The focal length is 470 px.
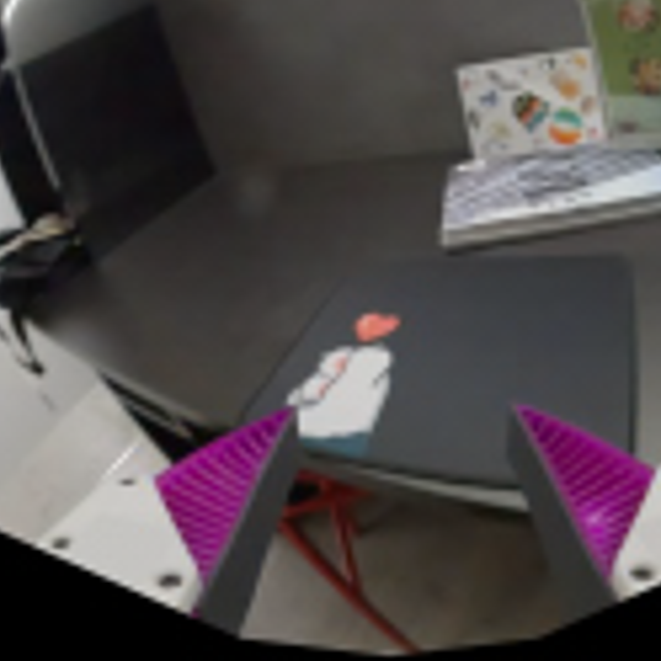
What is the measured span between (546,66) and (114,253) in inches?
33.58

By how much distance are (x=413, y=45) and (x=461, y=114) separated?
0.469 ft

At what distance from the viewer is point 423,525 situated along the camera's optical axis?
1.240 metres

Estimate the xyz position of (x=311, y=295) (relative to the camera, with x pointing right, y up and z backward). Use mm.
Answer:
(-20, 37, -506)

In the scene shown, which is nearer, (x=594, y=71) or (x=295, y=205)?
(x=594, y=71)

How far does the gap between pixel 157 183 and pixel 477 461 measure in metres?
0.933

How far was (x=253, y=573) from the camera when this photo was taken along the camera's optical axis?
4.08 inches

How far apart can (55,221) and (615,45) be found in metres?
1.096

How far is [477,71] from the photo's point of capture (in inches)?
23.15

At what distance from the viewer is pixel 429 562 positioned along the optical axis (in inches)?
44.86

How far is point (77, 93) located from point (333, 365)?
2.680 feet

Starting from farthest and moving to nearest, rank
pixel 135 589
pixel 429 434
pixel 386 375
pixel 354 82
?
pixel 354 82 → pixel 386 375 → pixel 429 434 → pixel 135 589

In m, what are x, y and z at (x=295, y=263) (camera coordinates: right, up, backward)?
(-0.044, 0.082, -0.579)

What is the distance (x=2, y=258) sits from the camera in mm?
806

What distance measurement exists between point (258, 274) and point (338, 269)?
0.115 meters

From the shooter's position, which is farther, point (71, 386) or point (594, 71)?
point (71, 386)

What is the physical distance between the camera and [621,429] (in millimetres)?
247

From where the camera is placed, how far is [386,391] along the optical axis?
355 mm

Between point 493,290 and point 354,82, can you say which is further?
point 354,82

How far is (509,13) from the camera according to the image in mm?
533

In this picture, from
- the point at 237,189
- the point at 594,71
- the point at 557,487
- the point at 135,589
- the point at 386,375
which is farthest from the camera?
the point at 237,189

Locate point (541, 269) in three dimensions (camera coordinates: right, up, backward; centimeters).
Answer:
(19.7, 5.2, -40.4)

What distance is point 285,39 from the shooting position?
2.492 feet
